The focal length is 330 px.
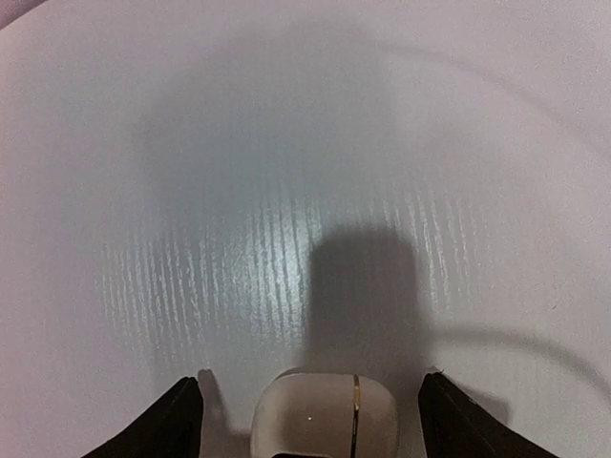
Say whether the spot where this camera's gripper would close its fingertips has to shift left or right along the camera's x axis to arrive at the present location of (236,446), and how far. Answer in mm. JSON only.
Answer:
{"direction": "left", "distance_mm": 26}

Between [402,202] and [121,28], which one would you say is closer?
[402,202]

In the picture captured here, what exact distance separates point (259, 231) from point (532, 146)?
114mm

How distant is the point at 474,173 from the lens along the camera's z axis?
0.357 ft

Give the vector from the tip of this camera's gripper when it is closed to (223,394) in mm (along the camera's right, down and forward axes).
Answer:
(-30, 5, 7)

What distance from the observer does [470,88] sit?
4.51 inches

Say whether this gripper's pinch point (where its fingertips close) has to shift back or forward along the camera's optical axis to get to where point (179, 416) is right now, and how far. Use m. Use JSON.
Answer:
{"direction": "back", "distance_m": 0.017}

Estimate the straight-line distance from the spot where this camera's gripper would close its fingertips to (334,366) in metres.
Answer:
0.013

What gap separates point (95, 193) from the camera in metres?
0.115

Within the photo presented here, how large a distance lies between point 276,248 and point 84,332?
8.7 cm

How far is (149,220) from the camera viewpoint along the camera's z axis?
0.365 feet

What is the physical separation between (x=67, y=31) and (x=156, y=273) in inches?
6.47

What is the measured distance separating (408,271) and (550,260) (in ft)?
0.200

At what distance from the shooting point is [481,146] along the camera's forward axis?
11.0 cm

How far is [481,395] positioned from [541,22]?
187 mm

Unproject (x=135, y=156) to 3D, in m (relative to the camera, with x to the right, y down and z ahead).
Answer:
(-0.069, -0.028, 0.116)

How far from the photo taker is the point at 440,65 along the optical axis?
0.383 feet

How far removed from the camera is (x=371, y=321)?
102mm

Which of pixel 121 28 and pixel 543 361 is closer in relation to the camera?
pixel 543 361

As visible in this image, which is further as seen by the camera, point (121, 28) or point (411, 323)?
point (121, 28)

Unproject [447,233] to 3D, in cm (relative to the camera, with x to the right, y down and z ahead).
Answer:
(4.8, 0.2, 10.6)

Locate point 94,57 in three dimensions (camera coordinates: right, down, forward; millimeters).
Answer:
(-110, -88, 128)

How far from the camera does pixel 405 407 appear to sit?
0.096 m

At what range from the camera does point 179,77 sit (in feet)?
0.397

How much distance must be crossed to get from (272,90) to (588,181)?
5.60 inches
